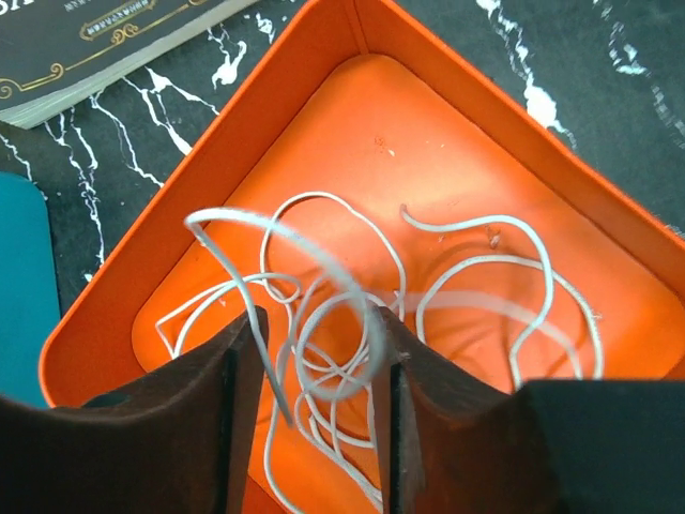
Camera-to-point (417,397) range?
73 mm

What depth would a depth sensor at the camera report for point (451,295)?
193 mm

i need the depth for point (594,111)
184 mm

Which has the larger depth value, point (203,472) or point (530,109)?
Point (530,109)

